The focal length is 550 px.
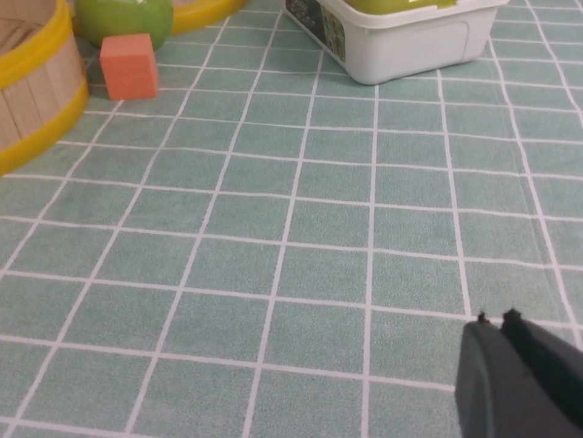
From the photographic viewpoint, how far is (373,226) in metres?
0.323

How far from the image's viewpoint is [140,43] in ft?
1.391

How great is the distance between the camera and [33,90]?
14.15 inches

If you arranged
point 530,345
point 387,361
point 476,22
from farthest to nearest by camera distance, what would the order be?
1. point 476,22
2. point 387,361
3. point 530,345

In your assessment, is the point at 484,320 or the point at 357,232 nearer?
the point at 484,320

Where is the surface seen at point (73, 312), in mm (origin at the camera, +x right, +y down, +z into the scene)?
(-111, 47, 277)

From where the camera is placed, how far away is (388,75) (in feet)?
1.448

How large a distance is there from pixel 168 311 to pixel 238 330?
1.50 inches

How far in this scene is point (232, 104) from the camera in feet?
1.400

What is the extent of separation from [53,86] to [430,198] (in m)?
0.262

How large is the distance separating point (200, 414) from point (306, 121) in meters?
0.238

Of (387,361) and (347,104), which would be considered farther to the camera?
(347,104)

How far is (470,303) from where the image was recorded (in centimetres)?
28.0

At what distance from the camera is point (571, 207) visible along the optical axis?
0.335 metres

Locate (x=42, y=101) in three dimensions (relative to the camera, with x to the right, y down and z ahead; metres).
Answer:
(-0.167, -0.078, 0.369)

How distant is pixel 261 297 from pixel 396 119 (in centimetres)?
19.3

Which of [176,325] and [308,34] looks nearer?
[176,325]

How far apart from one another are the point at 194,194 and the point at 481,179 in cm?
18.4

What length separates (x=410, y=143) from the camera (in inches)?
15.21

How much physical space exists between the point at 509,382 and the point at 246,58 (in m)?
0.434

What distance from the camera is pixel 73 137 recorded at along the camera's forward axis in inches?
15.57

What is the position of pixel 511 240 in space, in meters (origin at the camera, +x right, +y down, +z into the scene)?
(0.124, 0.012, 0.314)

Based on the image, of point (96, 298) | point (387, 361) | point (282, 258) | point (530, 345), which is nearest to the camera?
point (530, 345)
